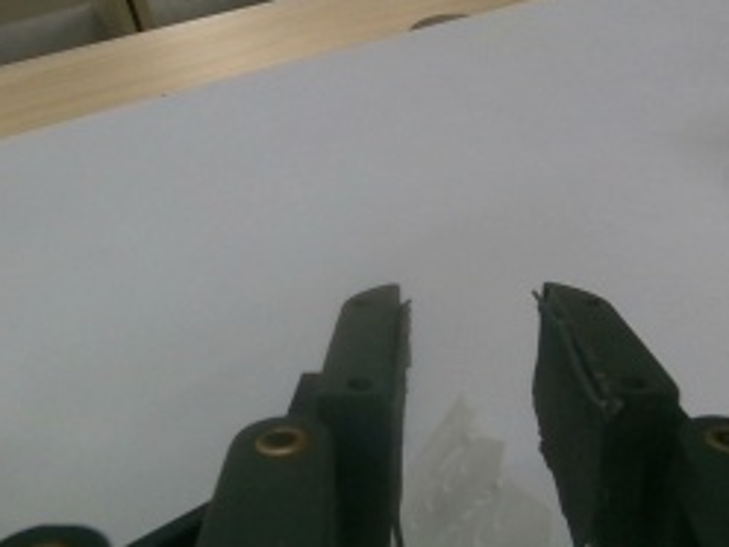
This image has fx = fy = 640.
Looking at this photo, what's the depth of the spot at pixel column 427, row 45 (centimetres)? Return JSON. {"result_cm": 29.7}
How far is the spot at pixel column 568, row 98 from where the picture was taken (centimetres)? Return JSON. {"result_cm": 26.4}
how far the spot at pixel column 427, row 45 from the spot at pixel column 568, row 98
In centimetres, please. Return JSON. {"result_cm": 7.3}
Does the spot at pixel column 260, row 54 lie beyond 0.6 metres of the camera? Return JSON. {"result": false}
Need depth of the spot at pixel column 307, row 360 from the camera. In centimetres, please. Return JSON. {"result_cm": 18.3}
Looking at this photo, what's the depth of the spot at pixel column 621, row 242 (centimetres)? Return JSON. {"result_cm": 20.8}
